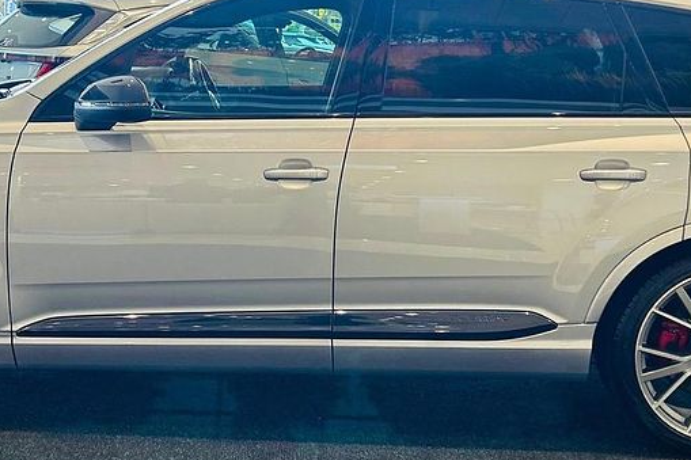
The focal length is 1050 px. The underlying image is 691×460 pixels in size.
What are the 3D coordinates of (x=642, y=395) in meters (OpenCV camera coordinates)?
(0.93, 0.51, 3.38)

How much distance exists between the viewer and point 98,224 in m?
3.22

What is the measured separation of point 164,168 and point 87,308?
0.51m

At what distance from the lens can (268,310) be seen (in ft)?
10.8

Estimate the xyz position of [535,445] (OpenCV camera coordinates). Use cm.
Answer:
(61, 69, 350)

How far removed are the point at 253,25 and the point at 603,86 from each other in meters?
1.14

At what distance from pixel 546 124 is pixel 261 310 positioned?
1055 millimetres

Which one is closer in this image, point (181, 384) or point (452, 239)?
point (452, 239)

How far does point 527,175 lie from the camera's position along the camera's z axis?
3.22m

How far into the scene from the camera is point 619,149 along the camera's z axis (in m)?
3.25

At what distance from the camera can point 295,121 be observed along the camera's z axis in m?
3.27

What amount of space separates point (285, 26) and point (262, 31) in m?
0.08

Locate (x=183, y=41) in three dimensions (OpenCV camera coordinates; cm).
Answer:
(-52, -61, 335)

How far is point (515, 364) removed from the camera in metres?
3.34

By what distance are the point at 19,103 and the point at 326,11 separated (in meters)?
1.03

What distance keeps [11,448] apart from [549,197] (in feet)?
6.03

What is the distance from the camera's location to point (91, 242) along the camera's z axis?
127 inches

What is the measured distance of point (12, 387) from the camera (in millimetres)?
3823

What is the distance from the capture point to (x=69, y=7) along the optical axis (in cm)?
693

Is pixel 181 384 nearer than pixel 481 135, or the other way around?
pixel 481 135
